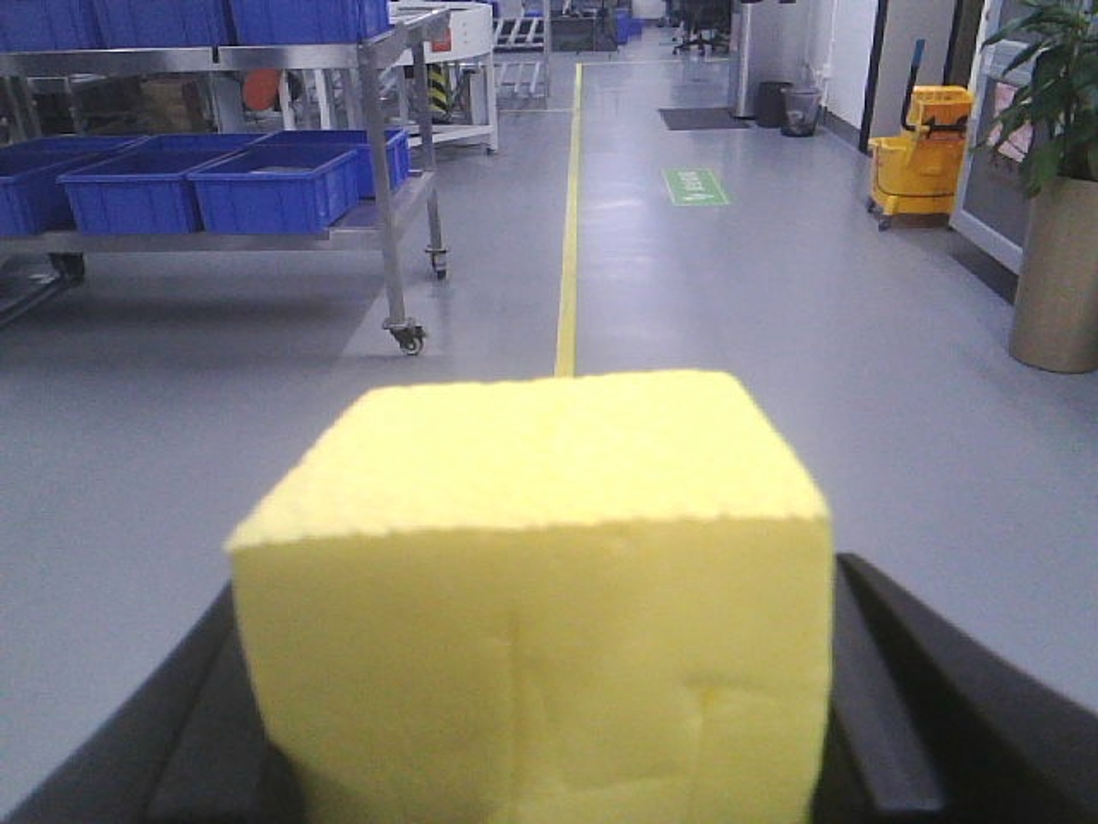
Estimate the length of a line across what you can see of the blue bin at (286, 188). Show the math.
True size ~ 44.5 cm
Endpoints: (196, 188), (355, 188)
Size in the image = 355 - 196 = 159 px
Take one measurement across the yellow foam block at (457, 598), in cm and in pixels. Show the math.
True size ~ 5.4 cm
Endpoints: (237, 598), (829, 598)
Size in the image = 829 - 237 = 592 px
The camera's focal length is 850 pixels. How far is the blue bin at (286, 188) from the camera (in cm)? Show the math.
Depth = focal length * true size / size in the image = 850 * 44.5 / 159 = 237.9 cm
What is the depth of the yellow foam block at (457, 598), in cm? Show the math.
Depth = focal length * true size / size in the image = 850 * 5.4 / 592 = 7.8 cm
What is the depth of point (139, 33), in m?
2.148
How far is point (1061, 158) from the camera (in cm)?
202.6
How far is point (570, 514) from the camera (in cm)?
7.5
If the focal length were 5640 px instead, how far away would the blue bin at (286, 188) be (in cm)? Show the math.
Depth = focal length * true size / size in the image = 5640 * 44.5 / 159 = 1578.5 cm
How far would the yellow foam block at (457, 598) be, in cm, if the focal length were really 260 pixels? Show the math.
Depth = focal length * true size / size in the image = 260 * 5.4 / 592 = 2.4 cm
